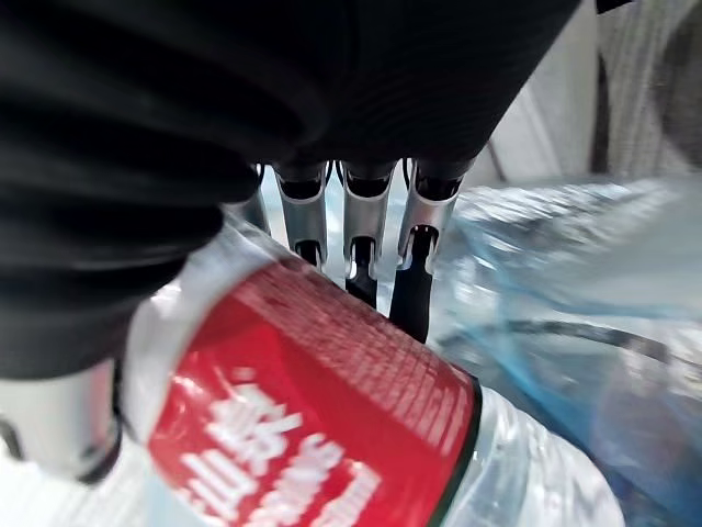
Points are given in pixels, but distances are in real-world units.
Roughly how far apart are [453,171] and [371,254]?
0.165ft

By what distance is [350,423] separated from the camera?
0.069m

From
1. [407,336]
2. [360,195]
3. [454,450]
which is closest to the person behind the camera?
[454,450]

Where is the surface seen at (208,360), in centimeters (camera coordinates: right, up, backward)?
(-2.8, -1.8, -7.1)

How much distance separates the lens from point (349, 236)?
141 millimetres

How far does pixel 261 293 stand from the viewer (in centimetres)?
7.8

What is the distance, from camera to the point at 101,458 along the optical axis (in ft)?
0.268

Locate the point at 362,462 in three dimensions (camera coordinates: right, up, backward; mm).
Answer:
(4, -37, -66)

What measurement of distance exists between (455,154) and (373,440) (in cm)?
6.7

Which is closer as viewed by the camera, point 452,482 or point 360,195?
point 452,482

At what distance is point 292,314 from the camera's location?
0.078 m

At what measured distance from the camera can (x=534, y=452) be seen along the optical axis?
7.8cm

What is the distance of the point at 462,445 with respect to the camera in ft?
0.234

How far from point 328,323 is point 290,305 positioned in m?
0.010

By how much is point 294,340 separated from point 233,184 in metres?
0.036

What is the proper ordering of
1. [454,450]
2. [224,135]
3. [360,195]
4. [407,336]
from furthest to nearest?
1. [360,195]
2. [407,336]
3. [454,450]
4. [224,135]

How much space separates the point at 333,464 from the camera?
0.066 m

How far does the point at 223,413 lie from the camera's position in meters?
0.069

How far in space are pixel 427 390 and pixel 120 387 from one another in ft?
0.230

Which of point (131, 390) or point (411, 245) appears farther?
point (411, 245)

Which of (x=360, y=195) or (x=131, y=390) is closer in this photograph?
(x=131, y=390)

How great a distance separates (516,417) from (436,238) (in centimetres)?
7.0

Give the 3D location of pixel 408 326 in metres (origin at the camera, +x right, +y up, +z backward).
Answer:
(0.027, -0.019, -0.130)
